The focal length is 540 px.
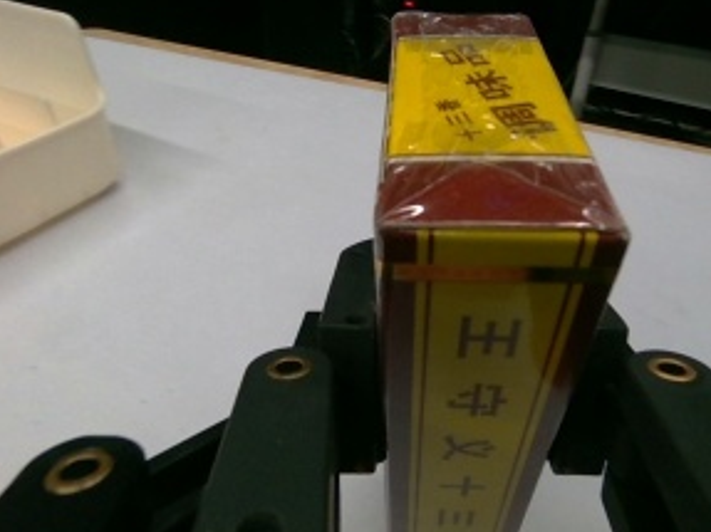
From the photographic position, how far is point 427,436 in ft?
0.25

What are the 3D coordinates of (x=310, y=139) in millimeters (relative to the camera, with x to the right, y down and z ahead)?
(-30, -88, 380)

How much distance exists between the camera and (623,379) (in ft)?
0.23

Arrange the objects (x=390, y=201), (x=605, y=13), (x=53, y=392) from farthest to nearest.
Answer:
(x=605, y=13) > (x=53, y=392) > (x=390, y=201)

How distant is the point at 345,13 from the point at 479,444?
1.83m

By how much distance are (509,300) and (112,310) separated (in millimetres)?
237

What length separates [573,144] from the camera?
0.202 feet

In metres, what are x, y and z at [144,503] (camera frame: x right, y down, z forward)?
(-0.024, 0.027, 0.064)

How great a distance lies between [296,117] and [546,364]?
36.9 centimetres

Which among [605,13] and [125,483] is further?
[605,13]

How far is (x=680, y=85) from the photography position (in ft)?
4.72

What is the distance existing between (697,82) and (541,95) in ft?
5.61

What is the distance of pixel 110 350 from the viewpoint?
239mm

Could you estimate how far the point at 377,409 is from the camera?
8.2 cm

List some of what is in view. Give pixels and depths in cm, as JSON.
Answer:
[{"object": "small box", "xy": [491, 275], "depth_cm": 5.7}]

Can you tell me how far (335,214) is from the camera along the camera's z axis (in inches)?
12.20

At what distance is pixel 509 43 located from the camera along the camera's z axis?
3.25 inches

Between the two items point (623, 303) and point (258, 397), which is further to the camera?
point (623, 303)
